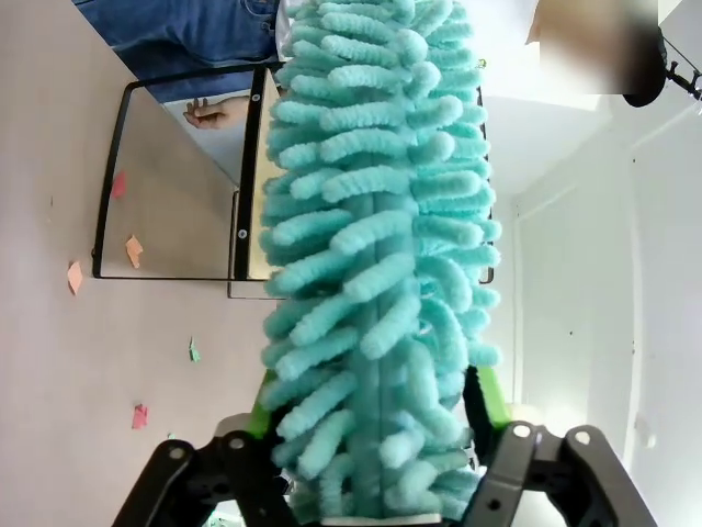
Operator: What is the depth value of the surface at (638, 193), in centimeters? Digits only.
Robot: 175.6
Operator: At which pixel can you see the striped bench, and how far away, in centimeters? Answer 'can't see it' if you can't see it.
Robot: can't see it
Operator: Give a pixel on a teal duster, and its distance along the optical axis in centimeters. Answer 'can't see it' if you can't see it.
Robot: (374, 253), 10.1cm
